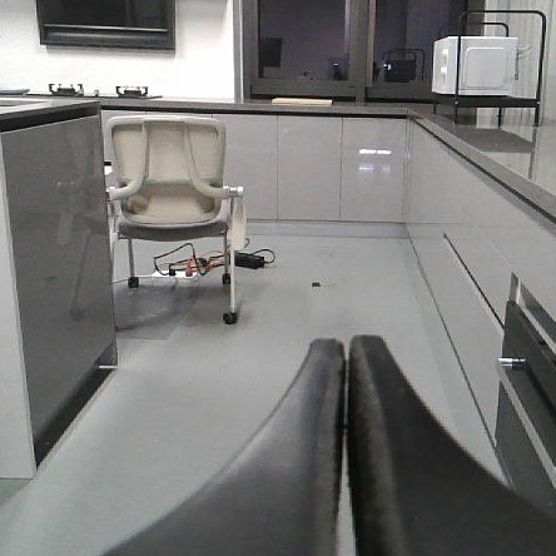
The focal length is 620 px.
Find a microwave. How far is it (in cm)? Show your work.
Pixel: (489, 58)
Opposite edges: (475, 36), (475, 94)
Apparent span = 94 - 36 = 58 px
Real span ~ 23.4 cm
Depth = focal length * real span / apparent span = 620 * 23.4 / 58 = 250.1 cm
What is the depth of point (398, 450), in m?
0.078
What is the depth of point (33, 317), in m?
1.604
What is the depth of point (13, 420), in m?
1.569
